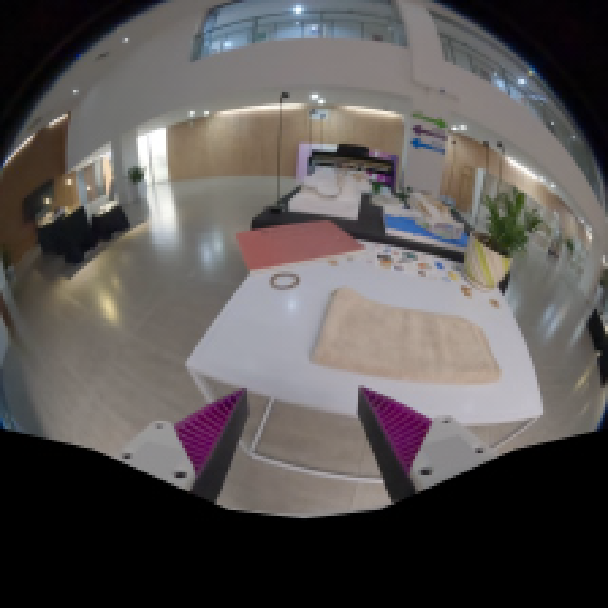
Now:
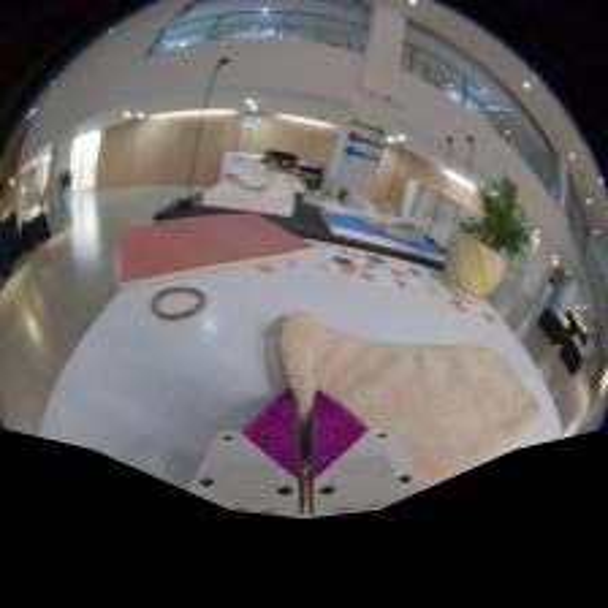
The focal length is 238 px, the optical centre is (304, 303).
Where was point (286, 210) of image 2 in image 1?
[353, 213]
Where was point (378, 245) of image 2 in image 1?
[420, 242]
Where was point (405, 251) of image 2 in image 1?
[442, 246]
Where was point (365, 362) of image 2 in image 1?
[373, 312]
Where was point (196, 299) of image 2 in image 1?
[294, 279]
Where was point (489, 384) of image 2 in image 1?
[455, 339]
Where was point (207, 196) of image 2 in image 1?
[292, 204]
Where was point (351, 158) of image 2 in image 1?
[418, 150]
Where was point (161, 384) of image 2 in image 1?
[279, 315]
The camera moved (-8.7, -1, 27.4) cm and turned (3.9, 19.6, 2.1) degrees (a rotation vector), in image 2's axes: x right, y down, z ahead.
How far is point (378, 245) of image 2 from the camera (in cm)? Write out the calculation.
Same point in image 1: (420, 242)
Lens distortion: too large to triangulate
Estimated depth ≈ 72.5 cm
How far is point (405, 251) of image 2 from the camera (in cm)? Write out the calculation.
Same point in image 1: (442, 246)
Lens distortion: too large to triangulate
Estimated depth ≈ 73.5 cm
